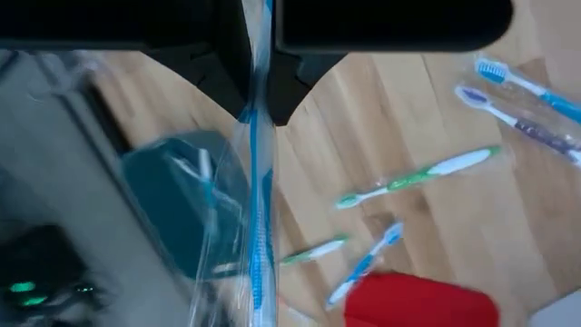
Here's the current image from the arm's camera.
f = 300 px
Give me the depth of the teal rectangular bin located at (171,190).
The teal rectangular bin located at (171,190) lies at roughly 45.3 cm from the camera.

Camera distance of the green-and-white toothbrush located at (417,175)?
Along the camera's viewing axis, the green-and-white toothbrush located at (417,175) is 33.6 cm out.

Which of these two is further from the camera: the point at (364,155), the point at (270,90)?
Of the pair the point at (364,155) and the point at (270,90), the one farther out is the point at (364,155).

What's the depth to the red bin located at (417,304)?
The red bin located at (417,304) has a depth from the camera of 39.5 cm.

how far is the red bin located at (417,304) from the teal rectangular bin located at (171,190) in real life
Straight-line distance, the teal rectangular bin located at (171,190) to the red bin located at (417,304): 38.9 cm.

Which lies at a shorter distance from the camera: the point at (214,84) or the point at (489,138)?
Of the point at (214,84) and the point at (489,138), the one in front from the camera's view is the point at (214,84).

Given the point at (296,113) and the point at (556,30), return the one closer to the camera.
For the point at (296,113) versus the point at (556,30), closer to the camera is the point at (556,30).

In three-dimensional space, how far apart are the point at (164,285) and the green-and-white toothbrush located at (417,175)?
The distance from the point at (164,285) to the green-and-white toothbrush located at (417,175) is 221.5 cm.

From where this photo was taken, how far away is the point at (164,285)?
The point at (164,285) has a depth from the camera of 209.0 cm.

